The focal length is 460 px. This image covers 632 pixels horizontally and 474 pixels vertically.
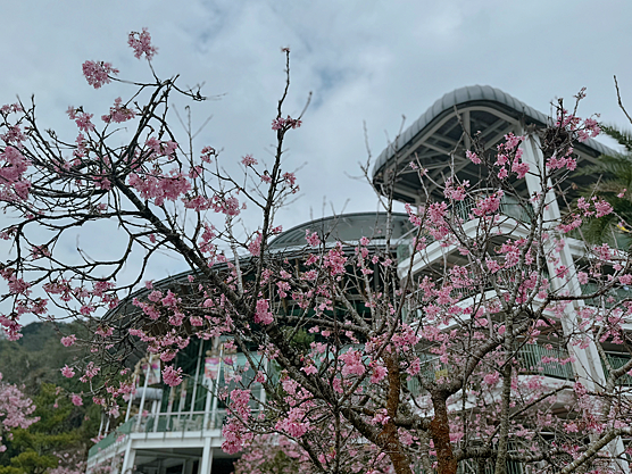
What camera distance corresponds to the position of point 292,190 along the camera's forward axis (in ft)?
16.0

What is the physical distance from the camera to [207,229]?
16.0 feet

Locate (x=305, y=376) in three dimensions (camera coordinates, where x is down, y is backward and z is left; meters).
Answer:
(1.07, -3.53, 0.08)

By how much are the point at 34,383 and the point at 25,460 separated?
44.9ft

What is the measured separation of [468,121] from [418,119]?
1419mm

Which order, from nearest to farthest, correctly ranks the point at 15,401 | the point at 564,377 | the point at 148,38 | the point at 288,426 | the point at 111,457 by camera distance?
1. the point at 288,426
2. the point at 148,38
3. the point at 564,377
4. the point at 111,457
5. the point at 15,401

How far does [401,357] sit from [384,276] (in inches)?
33.1

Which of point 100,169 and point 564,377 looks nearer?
point 100,169

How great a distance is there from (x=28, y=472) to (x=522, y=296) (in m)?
26.8

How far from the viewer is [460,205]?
12.8 metres

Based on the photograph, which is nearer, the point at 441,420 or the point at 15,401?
the point at 441,420

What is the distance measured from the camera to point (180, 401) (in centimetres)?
1892

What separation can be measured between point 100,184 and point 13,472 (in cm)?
2534

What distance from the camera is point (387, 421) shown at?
345cm

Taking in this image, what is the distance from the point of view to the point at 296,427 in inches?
122

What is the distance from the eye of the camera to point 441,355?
733 cm

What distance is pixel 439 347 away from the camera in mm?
7599

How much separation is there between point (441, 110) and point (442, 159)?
104 inches

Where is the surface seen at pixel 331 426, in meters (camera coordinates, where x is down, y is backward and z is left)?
(2.95, -7.16, -0.24)

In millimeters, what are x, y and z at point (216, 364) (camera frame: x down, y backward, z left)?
(4536, -16395, 3547)

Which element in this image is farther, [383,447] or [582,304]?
[582,304]

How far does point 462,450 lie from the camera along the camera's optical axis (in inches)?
160

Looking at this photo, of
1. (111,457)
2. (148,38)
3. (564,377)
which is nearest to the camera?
(148,38)
